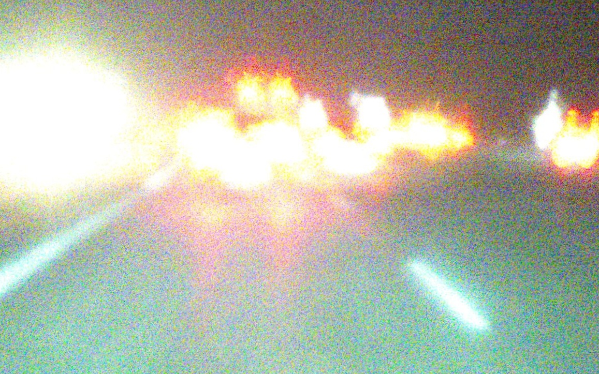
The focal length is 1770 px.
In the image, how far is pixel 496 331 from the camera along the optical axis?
13269 millimetres

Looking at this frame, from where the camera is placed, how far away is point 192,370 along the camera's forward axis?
10883mm

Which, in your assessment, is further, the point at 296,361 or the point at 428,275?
the point at 428,275

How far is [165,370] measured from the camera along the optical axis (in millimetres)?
10819

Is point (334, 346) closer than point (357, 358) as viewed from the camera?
No

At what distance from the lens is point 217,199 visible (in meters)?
31.4

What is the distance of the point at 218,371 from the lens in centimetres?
1071

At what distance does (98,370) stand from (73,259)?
927 cm

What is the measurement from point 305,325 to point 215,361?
1846 millimetres

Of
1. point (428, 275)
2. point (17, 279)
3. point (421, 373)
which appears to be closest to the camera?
point (421, 373)

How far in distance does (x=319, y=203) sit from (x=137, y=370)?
68.1 ft

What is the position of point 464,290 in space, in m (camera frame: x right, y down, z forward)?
(1.46, 0.91, 15.76)

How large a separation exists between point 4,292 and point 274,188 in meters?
16.0

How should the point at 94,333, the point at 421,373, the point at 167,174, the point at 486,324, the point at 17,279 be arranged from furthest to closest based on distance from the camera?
the point at 167,174, the point at 17,279, the point at 486,324, the point at 94,333, the point at 421,373

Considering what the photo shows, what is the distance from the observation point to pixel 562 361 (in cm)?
1140

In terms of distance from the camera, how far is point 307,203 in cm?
3150

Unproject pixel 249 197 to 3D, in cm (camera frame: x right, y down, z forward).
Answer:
(-87, 18, 3121)

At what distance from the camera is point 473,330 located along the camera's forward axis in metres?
13.0

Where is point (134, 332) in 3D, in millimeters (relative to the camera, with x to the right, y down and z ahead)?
(-1174, 1026, 12610)

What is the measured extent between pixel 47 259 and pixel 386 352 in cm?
855

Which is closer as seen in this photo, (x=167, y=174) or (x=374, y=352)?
(x=374, y=352)

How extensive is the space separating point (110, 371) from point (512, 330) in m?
3.64

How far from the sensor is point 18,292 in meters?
15.9
